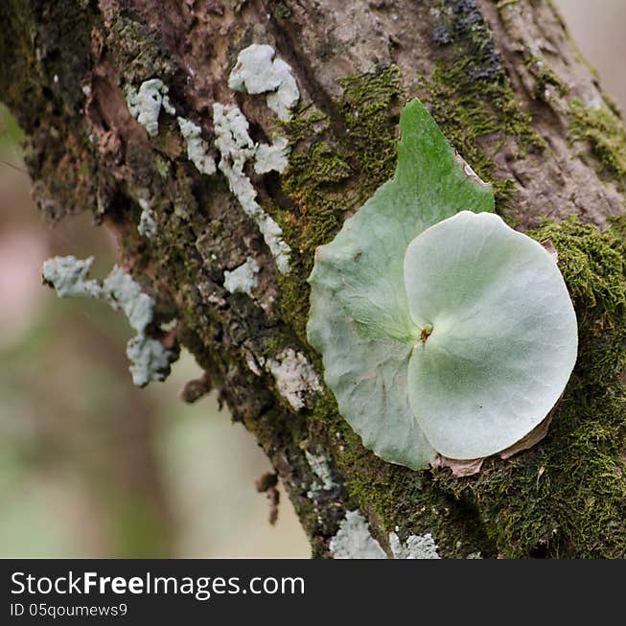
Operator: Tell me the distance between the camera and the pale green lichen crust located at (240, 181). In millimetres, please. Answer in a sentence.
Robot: The range from the camera to the pale green lichen crust located at (240, 181) is 282 mm.
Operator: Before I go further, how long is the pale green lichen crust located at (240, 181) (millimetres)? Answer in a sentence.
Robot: In the real world, the longest dimension of the pale green lichen crust located at (240, 181) is about 48 mm.
